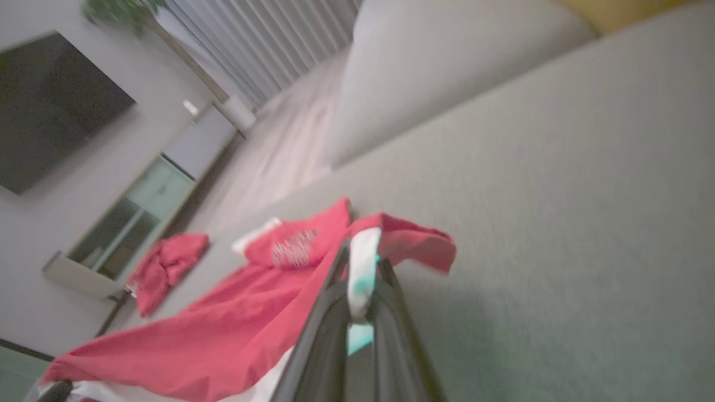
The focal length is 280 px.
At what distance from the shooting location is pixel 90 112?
6.651ft

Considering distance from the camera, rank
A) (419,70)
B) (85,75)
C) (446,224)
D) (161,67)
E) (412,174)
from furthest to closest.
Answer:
(161,67) → (85,75) → (419,70) → (412,174) → (446,224)

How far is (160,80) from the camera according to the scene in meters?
2.685

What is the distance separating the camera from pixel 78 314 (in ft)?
5.438

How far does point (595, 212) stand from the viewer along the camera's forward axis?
190 mm

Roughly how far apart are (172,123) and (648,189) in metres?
3.337

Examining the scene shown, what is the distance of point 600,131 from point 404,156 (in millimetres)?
204

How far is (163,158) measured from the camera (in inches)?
85.29

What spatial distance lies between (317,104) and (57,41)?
6.723 ft

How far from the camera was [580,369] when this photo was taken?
14.9cm

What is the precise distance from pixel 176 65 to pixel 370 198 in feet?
11.979

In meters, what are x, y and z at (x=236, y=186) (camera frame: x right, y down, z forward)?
(-0.941, -0.288, 2.128)

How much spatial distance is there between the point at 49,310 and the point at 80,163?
103.8 centimetres

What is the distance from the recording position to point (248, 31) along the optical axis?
10.706 feet

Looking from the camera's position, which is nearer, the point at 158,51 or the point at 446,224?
the point at 446,224

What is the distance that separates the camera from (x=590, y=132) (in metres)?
0.231

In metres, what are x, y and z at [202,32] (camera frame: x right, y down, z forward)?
(-1.907, -2.342, 3.289)

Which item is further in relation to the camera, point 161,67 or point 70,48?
point 161,67

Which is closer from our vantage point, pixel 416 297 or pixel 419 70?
pixel 416 297

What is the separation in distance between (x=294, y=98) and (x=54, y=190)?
2141mm

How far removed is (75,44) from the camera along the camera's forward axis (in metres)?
2.122

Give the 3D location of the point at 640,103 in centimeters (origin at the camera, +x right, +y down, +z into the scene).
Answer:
(24.2, -10.3, 22.3)

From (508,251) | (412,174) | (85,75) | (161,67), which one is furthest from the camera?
(161,67)
